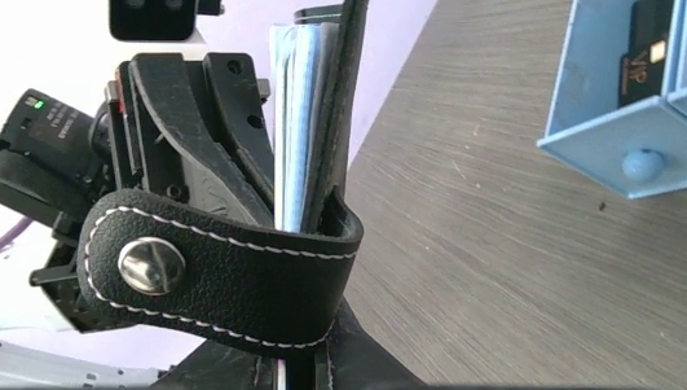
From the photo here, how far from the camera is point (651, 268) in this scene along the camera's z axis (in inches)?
12.45

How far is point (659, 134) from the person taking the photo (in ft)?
0.933

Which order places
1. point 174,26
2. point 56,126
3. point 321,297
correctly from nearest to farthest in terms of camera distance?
point 321,297 → point 174,26 → point 56,126

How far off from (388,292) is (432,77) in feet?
0.869

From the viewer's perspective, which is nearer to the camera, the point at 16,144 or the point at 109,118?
the point at 109,118

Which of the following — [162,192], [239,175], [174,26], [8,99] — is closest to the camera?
[239,175]

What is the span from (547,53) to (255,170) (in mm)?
359

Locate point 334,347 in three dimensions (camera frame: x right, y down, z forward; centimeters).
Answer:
(-0.2, 2.6, 9.3)

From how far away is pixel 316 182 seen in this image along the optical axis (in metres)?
0.105

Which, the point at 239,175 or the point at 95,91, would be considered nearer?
the point at 239,175

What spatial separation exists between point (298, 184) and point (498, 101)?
17.68 inches

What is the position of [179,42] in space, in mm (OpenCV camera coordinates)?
(-83, -76, 279)

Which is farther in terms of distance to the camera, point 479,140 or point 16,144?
point 479,140

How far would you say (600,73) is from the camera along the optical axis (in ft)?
1.173

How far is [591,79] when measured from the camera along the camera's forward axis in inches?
13.89

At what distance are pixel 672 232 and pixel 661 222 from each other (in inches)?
0.41

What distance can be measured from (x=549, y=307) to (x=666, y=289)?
0.076 m

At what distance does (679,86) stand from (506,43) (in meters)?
0.306

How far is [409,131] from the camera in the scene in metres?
0.652

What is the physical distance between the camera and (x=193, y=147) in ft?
0.702

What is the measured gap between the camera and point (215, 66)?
0.824 ft

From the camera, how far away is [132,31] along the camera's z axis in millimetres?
265

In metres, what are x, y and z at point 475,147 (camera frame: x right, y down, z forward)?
(0.119, -0.043, 0.522)
